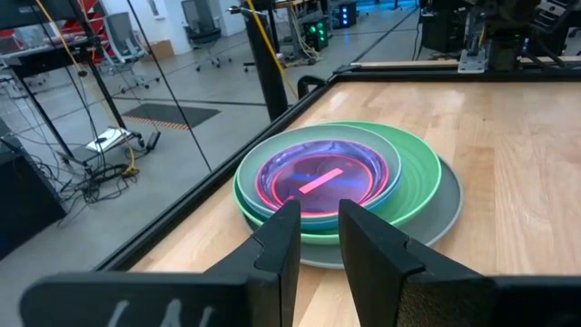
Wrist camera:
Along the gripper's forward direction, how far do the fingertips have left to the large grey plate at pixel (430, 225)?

Estimated 15.0 centimetres.

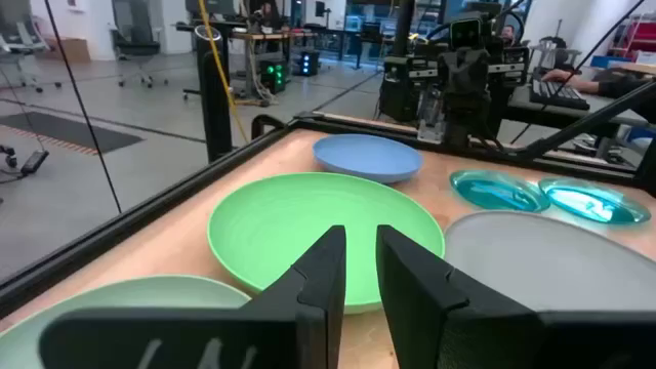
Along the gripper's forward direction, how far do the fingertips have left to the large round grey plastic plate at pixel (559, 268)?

Estimated 23.0 centimetres.

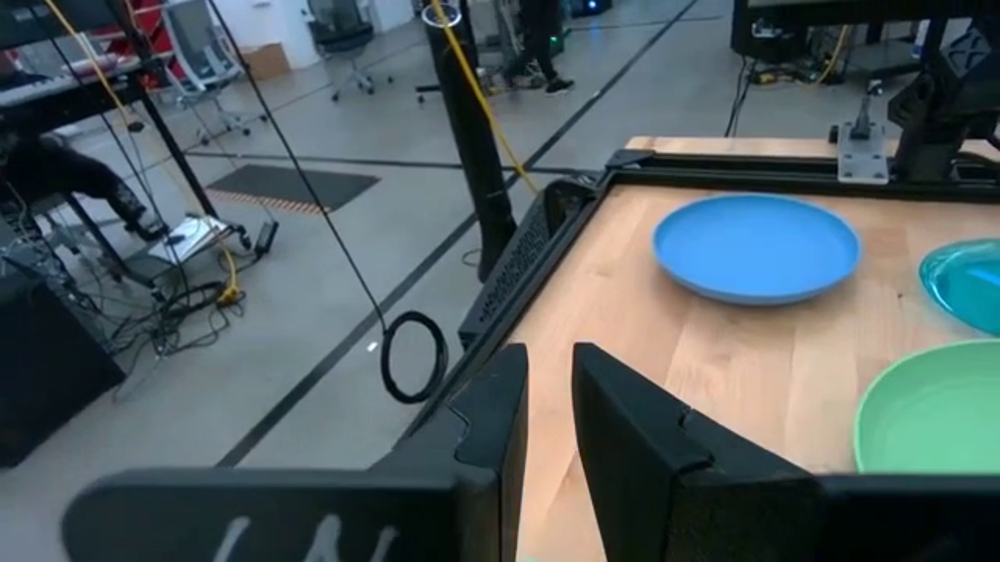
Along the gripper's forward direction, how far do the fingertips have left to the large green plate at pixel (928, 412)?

Estimated 21.6 centimetres.

